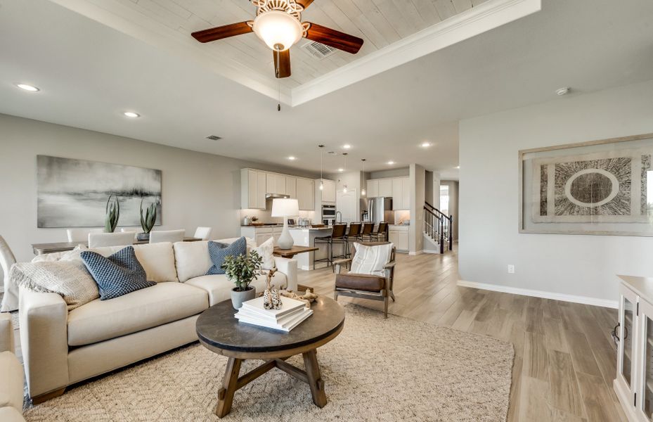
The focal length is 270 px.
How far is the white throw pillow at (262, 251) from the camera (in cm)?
321.5
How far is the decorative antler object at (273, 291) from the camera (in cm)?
169.5
